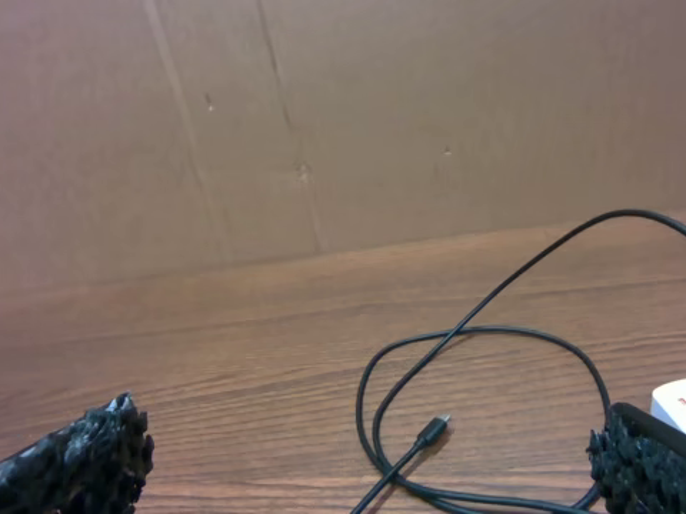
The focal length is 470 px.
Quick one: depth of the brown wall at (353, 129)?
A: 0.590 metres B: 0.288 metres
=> A
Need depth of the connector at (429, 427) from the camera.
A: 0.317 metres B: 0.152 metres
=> A
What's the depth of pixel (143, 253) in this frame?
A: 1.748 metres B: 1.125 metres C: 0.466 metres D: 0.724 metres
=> D
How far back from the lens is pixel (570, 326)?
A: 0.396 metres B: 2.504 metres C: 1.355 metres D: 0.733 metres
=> A
